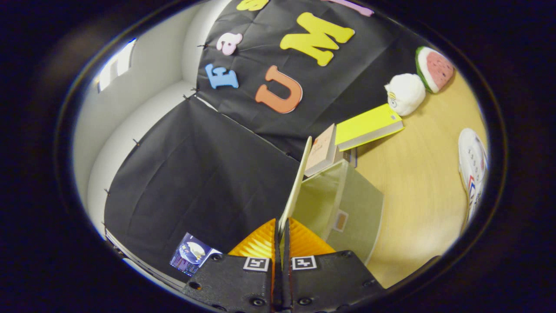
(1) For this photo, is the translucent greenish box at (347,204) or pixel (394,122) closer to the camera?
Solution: The translucent greenish box at (347,204).
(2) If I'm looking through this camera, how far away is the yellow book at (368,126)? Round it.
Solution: Around 17 inches.
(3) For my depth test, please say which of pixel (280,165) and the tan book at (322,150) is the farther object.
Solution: Pixel (280,165).
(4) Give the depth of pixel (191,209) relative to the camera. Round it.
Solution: Around 31 inches.
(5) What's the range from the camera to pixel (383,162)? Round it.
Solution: Around 15 inches.
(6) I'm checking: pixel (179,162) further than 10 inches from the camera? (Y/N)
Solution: Y.
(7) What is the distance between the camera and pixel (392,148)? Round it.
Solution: Around 14 inches.
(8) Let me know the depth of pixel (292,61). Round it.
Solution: Around 23 inches.
